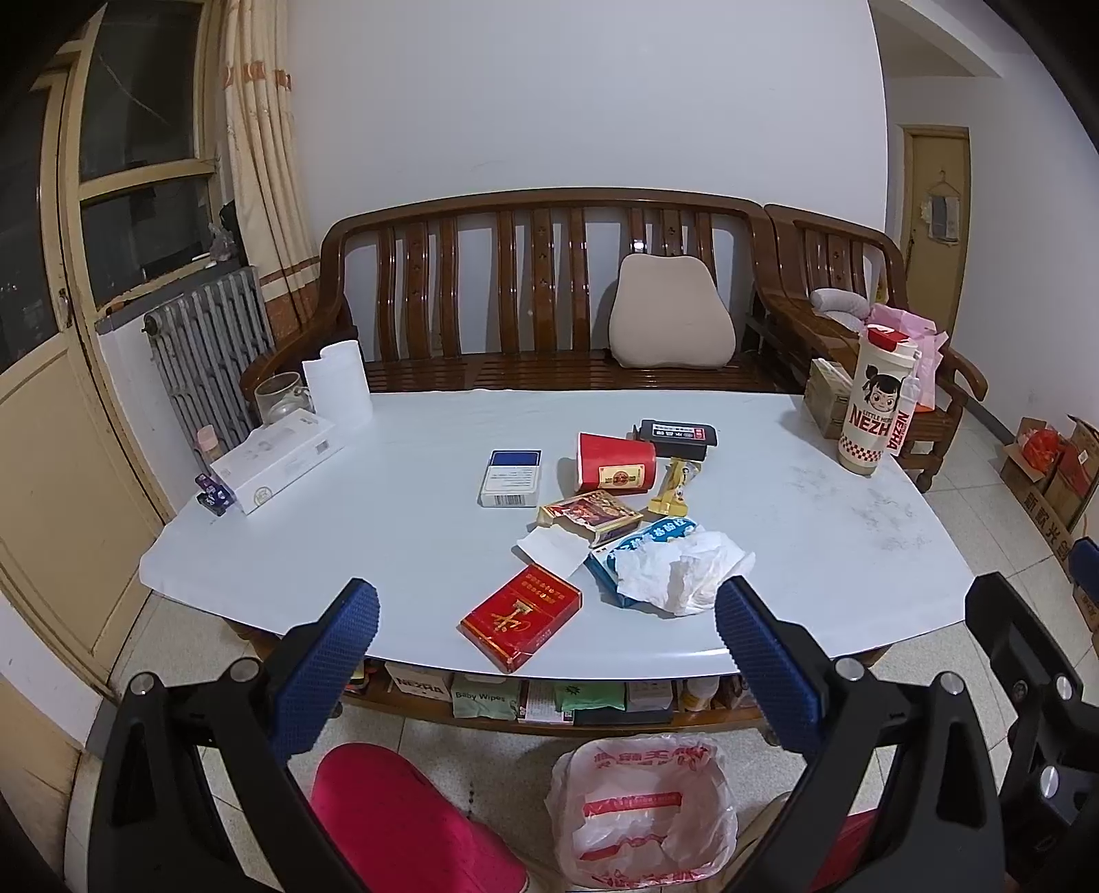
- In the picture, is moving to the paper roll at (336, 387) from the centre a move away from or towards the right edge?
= away from
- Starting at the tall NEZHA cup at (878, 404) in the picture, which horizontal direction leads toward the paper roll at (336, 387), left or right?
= left
